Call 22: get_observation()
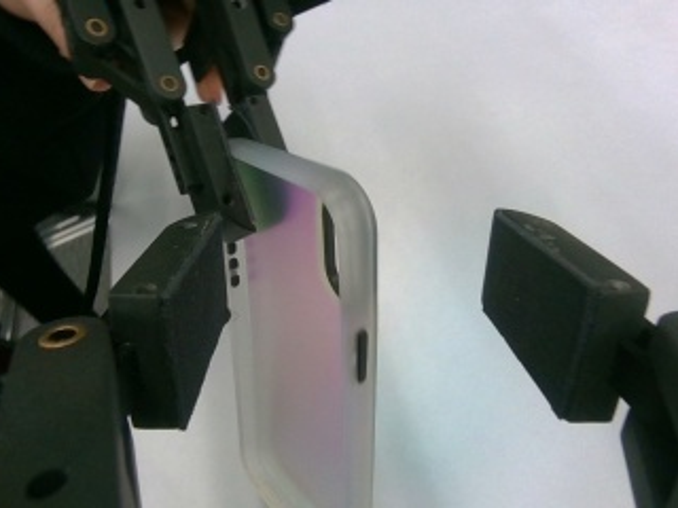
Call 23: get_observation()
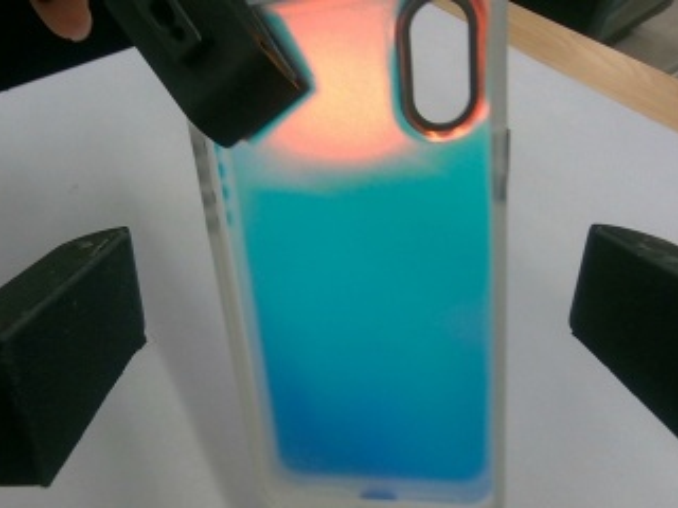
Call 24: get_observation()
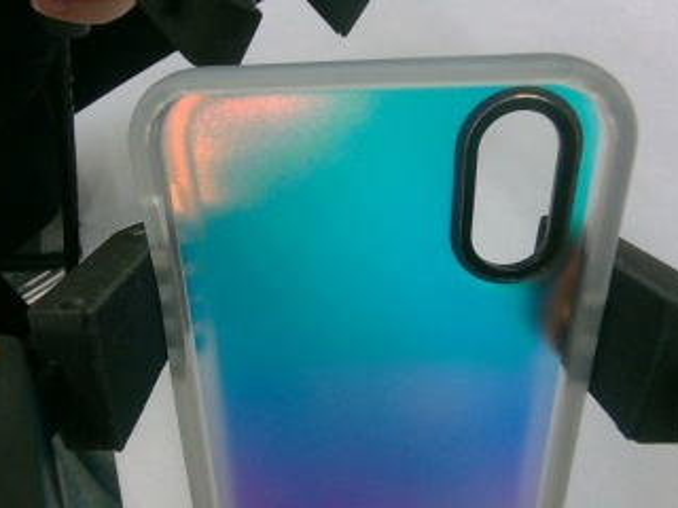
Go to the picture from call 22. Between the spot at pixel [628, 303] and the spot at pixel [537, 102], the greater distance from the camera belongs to the spot at pixel [537, 102].
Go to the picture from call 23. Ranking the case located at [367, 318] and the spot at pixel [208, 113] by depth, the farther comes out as the case located at [367, 318].
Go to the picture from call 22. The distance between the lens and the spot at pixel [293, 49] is 44.1 centimeters.
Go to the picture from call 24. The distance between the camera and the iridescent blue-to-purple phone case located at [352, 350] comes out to 8.0 centimeters.
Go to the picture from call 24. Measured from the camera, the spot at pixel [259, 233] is 7.2 centimeters away.
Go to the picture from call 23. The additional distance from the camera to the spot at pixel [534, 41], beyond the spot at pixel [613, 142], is 11.9 centimeters.
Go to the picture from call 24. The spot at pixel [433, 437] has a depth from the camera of 8.6 centimeters.
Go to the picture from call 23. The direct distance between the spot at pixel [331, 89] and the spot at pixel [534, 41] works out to 42.7 centimeters.
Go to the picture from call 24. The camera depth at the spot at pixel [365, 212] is 7.0 centimeters.
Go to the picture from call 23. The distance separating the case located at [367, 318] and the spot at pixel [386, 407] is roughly 2.7 centimeters.
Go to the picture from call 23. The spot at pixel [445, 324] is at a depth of 11.6 centimeters.
